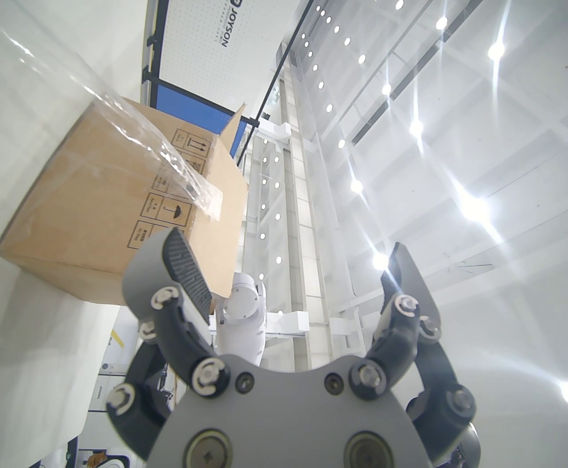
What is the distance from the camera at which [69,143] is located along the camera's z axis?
0.727 ft

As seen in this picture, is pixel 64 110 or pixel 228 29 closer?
pixel 64 110

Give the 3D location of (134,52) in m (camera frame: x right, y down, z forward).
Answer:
(-0.253, -0.295, 0.318)

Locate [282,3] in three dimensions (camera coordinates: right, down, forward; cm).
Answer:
(-5.7, -181.1, 154.1)

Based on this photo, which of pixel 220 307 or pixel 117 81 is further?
pixel 220 307

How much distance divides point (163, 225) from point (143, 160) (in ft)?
0.281

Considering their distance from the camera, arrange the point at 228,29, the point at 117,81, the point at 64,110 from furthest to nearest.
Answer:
the point at 228,29 > the point at 117,81 > the point at 64,110

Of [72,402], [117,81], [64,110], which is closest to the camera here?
[64,110]

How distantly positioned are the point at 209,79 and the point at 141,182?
2308 millimetres

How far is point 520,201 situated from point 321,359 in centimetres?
640.5

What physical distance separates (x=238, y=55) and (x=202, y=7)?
41.4 centimetres

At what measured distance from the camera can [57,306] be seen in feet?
0.985

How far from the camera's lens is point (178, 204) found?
24.6cm

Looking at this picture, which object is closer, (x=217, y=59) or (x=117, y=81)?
(x=117, y=81)

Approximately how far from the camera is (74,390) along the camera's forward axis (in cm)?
42.2

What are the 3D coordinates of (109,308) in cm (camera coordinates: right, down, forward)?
(-52.2, 21.7, 58.7)

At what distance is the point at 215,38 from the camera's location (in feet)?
5.607

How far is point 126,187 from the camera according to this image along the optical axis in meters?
0.228

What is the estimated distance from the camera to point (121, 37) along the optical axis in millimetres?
268

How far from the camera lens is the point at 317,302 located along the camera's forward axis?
7584 mm

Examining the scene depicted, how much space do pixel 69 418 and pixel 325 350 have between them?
24.655 feet

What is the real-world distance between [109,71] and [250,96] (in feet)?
7.129

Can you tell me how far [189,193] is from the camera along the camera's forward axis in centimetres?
24.9
